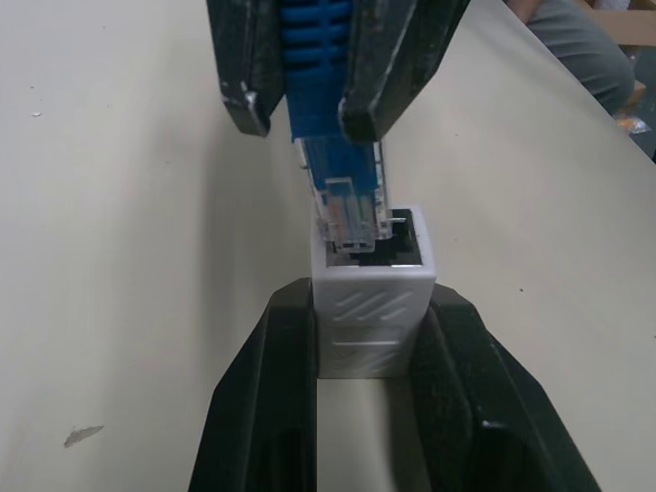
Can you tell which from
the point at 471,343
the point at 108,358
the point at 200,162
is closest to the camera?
the point at 471,343

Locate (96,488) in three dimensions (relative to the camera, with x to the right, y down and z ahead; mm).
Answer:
(-43, 45, 80)

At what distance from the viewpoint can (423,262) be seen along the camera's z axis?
0.074 metres

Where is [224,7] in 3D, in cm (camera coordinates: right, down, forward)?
(-1.4, -3.1, 5.8)

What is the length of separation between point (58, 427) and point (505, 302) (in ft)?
0.337

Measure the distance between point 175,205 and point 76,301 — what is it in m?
0.038

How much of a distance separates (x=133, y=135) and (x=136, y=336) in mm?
80

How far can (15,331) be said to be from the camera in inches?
3.96

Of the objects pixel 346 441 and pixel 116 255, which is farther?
pixel 116 255

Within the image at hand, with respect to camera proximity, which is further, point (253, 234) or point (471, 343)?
point (253, 234)

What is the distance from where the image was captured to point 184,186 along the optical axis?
0.439 ft

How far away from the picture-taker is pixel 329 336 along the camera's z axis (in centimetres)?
8.3

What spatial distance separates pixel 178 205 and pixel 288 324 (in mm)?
71

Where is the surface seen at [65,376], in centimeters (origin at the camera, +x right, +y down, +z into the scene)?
(-5.7, 2.8, 9.4)

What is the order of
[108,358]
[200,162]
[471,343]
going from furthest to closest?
[200,162] > [108,358] > [471,343]

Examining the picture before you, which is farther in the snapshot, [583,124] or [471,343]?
[583,124]

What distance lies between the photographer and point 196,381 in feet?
0.305

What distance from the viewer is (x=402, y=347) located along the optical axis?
0.280 feet

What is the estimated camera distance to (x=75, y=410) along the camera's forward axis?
8.9cm

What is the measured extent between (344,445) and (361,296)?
0.101 ft

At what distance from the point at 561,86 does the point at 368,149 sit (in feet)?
0.542

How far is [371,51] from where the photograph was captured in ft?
0.180

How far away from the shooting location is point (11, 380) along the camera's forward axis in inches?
3.68
